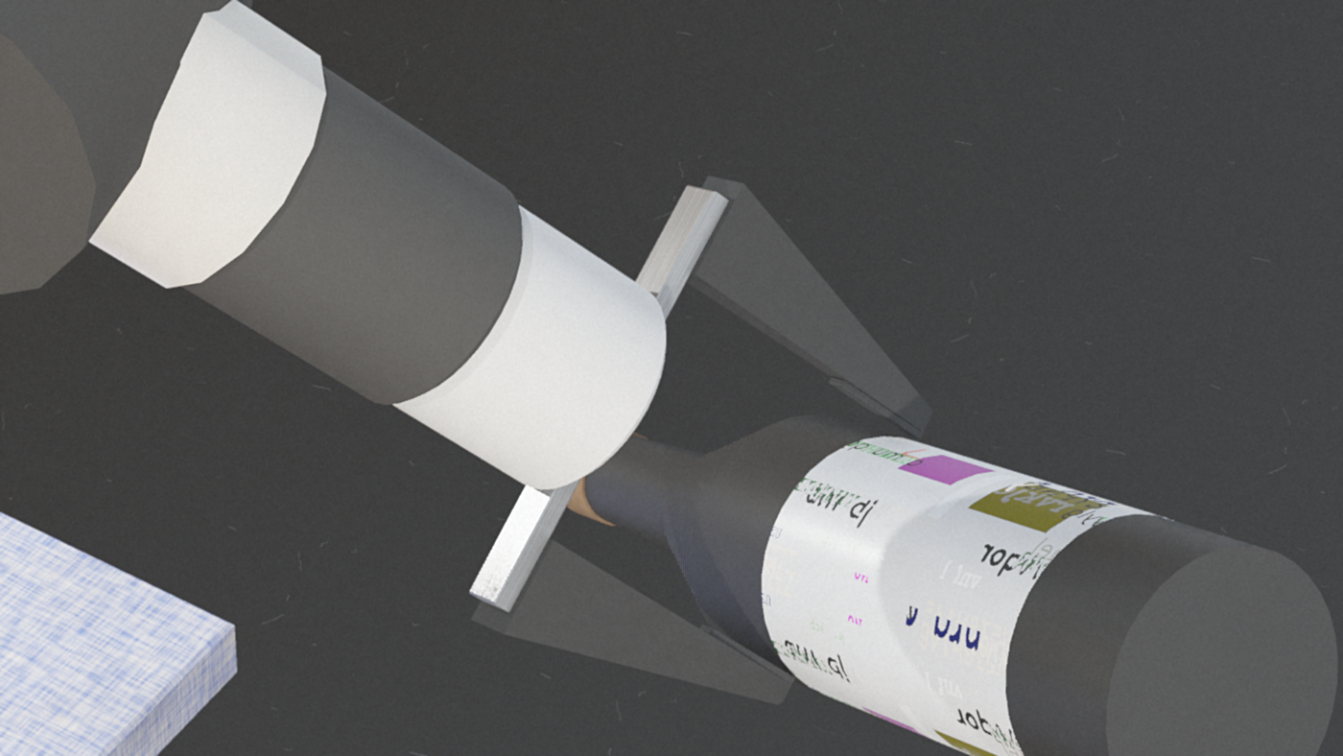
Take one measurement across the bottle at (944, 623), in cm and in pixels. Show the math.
Actual size ≈ 7.4 cm
Edges: (912, 730), (993, 466)
Size in pixels = √((993 - 912)² + (730 - 466)²) = 276 px
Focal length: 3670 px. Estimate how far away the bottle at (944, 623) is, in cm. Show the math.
Depth = focal length × actual size / size in pixels = 3670 × 7.4 / 276 = 98.4 cm
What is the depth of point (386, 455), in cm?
262.3
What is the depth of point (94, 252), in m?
2.774
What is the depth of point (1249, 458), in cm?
265.9
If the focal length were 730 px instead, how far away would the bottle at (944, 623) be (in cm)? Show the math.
Depth = focal length × actual size / size in pixels = 730 × 7.4 / 276 = 19.6 cm
